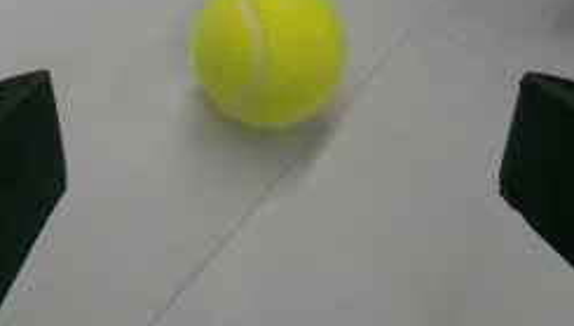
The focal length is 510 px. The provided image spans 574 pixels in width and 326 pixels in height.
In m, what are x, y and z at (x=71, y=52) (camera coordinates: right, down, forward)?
(-0.104, -0.053, 0.236)

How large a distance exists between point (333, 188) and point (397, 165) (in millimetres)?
36

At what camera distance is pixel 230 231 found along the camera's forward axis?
213 millimetres

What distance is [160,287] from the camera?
196 mm

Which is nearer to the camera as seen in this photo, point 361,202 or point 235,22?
point 235,22

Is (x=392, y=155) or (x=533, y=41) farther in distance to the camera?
(x=533, y=41)

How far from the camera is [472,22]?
307 mm

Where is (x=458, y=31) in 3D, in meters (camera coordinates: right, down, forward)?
(0.099, -0.077, 0.300)

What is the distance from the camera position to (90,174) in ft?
0.691

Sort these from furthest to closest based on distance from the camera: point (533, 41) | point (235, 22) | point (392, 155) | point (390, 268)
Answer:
point (533, 41)
point (392, 155)
point (390, 268)
point (235, 22)

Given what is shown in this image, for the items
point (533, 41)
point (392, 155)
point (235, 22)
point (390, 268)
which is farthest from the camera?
point (533, 41)

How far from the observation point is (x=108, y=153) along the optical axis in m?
0.217

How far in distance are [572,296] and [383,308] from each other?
0.089 meters

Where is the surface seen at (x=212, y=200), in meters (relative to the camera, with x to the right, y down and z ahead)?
(-0.033, 0.016, 0.217)

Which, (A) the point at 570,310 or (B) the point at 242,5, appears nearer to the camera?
(B) the point at 242,5

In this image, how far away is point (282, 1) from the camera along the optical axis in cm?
19.3

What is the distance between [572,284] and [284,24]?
6.80 inches

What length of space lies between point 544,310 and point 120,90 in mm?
212

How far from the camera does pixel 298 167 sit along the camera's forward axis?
9.23 inches

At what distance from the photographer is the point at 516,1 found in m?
0.325

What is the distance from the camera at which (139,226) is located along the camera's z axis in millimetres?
205

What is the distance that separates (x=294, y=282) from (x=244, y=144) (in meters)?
0.066

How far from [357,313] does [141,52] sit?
156 millimetres
